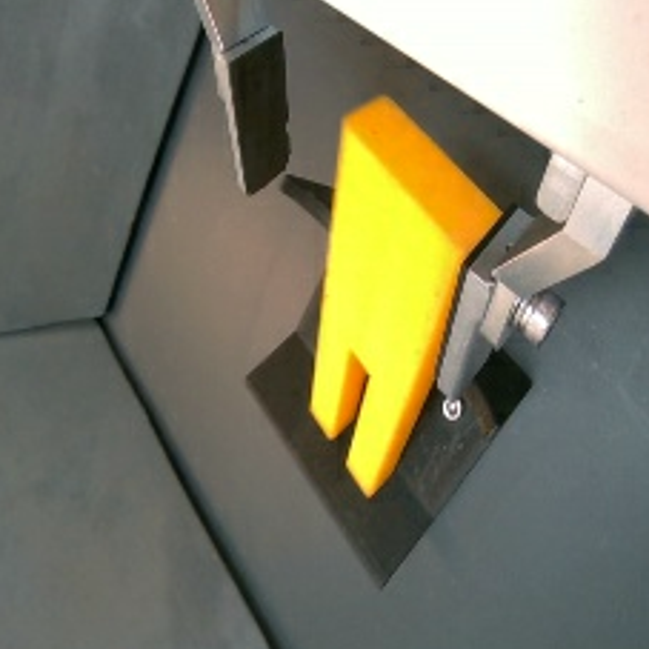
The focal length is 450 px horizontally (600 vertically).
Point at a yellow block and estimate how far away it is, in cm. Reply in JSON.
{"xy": [407, 218], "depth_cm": 13.5}
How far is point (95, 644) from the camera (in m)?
0.32
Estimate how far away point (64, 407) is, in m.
0.39
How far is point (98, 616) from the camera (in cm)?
32.5
